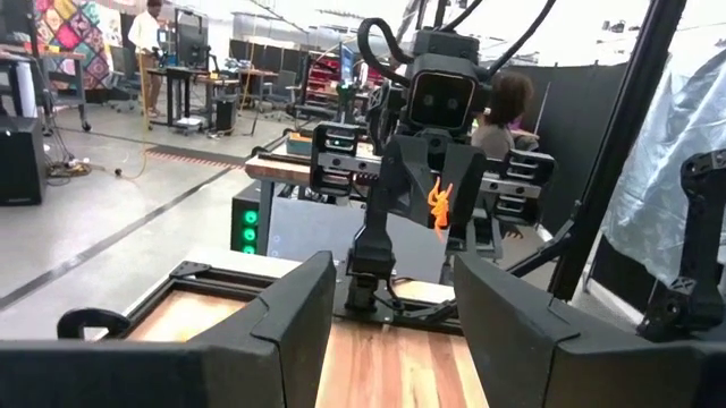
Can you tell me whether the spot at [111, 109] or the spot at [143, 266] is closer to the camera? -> spot at [143, 266]
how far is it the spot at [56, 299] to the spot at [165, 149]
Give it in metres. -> 3.37
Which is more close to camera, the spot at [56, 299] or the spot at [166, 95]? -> spot at [56, 299]
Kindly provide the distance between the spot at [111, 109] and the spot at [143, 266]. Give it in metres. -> 5.11
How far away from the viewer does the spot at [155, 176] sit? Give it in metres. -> 3.83
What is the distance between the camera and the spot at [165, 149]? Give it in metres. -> 4.82
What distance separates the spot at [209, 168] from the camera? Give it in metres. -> 4.34
